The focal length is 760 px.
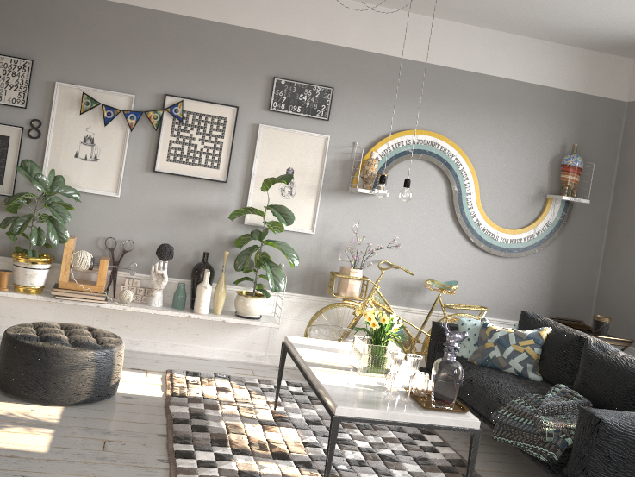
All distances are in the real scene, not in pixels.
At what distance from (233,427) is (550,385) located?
2.17 meters

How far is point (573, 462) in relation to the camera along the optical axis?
153 inches

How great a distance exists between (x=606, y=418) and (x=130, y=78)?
4.05 m

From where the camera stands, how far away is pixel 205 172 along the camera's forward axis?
594 centimetres

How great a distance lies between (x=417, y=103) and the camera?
6255 millimetres

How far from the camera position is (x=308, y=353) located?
4501 mm

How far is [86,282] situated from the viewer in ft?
18.7

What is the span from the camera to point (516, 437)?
4.28 m

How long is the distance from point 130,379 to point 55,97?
85.6 inches

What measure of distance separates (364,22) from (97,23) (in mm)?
2093

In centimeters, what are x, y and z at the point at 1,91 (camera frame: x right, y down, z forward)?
(-234, -108, 557)

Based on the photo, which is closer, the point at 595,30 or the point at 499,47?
the point at 595,30

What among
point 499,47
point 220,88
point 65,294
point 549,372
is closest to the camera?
point 549,372

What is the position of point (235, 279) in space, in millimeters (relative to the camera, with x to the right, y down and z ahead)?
(-653, 327, 6093)

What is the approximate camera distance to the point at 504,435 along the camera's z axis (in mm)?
4378

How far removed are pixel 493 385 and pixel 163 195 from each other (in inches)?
111

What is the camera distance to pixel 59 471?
357 cm

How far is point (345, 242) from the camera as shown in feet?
20.5

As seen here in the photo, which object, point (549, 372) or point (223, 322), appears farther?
point (223, 322)

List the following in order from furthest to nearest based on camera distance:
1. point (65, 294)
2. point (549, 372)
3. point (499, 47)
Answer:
point (499, 47) → point (65, 294) → point (549, 372)

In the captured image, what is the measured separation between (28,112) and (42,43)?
53cm

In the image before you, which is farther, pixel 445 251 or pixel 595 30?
pixel 445 251

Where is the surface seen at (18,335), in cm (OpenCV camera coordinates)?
(-175, 57, 450)
